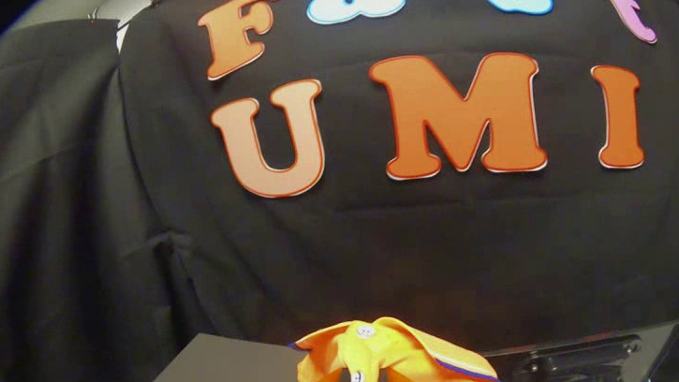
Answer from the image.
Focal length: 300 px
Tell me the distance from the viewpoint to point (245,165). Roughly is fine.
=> ~74 centimetres
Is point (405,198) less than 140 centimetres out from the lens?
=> yes
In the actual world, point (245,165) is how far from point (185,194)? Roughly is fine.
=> ~24 centimetres
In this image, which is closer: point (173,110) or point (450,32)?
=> point (450,32)
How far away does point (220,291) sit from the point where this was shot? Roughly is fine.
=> ~86 centimetres
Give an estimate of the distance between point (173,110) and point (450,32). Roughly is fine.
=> ~75 centimetres
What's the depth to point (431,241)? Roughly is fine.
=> ~67 centimetres
